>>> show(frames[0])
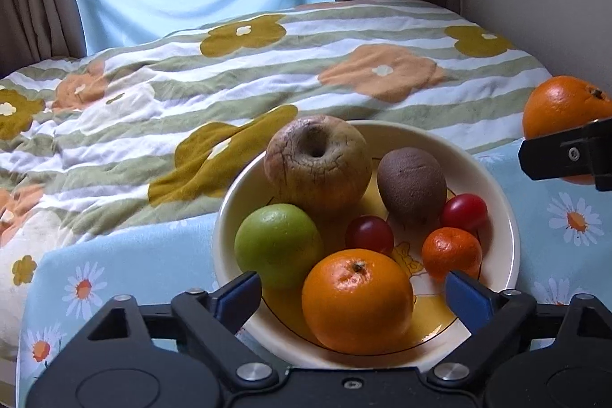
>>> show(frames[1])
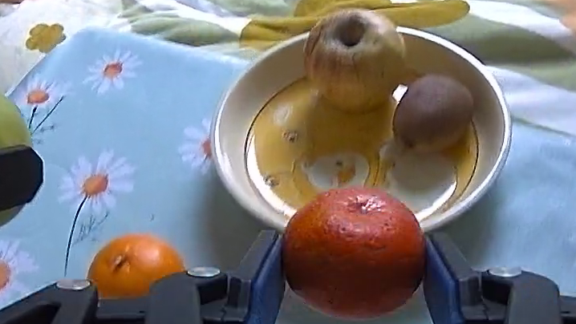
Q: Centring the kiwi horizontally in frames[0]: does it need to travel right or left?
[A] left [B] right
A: [A]
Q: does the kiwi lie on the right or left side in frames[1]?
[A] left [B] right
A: [B]
